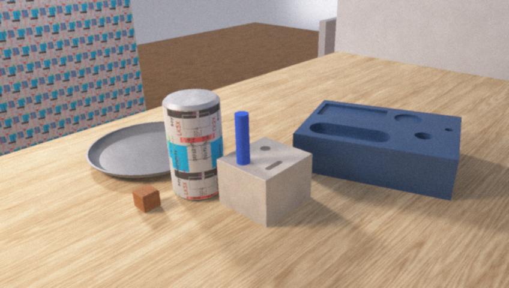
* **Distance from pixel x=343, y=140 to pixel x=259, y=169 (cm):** 13.3 centimeters
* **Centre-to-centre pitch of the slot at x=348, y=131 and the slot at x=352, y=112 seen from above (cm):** 7.2 centimeters
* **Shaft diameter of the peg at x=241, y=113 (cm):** 1.5 centimeters
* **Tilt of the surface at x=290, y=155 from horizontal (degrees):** 0°
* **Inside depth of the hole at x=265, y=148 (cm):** 0.3 centimeters
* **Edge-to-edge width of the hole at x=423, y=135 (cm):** 2.2 centimeters
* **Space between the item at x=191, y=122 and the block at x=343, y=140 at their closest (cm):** 9.6 centimeters
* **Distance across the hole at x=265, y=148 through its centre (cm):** 1.3 centimeters
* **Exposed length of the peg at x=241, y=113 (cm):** 5.8 centimeters
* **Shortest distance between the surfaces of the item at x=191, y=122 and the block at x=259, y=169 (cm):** 1.1 centimeters
